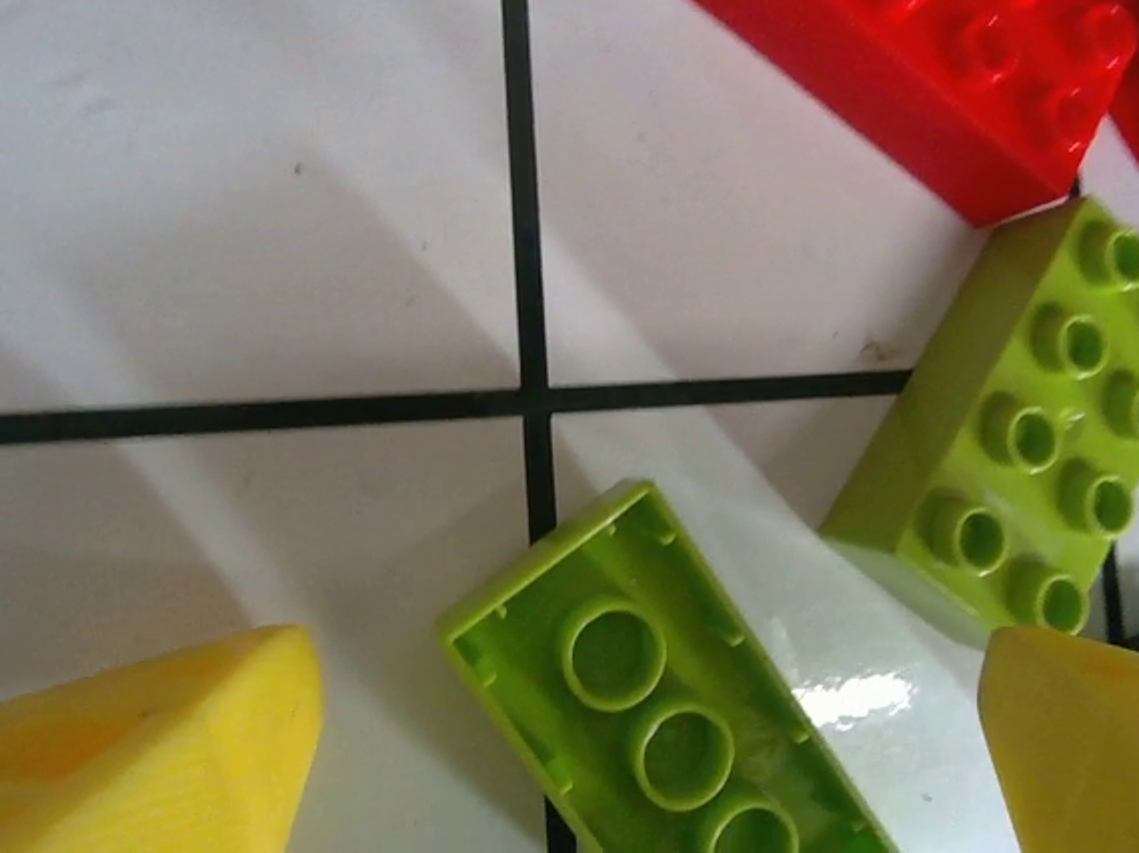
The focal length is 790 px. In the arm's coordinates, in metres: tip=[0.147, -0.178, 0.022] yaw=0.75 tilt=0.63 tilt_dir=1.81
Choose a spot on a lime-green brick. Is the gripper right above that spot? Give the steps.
Lime-green brick: at (607, 653)
Spot straight below the gripper: (634, 654)
Offset right in the image ~ -0.003 m
Offset up in the image ~ 0.000 m
Image right, in the arm's axes = (cos(yaw), sin(yaw)) = (cos(0.75), sin(0.75)) = (0.732, 0.682)
Image up, in the arm's axes = (-sin(yaw), cos(yaw)) = (-0.682, 0.732)
Move = offset right * image right + offset up * image up = -0.003 * (0.732, 0.682) + 0.000 * (-0.682, 0.732) = (-0.002, -0.002) m
Target = tip + move = (0.147, -0.178) + (-0.002, -0.002) = (0.145, -0.180) m
Length of the move = sqrt((-0.002)**2 + (-0.002)**2) = 0.003 m
Lined up (within 0.02 m)? 0.003 < 0.02, so yes
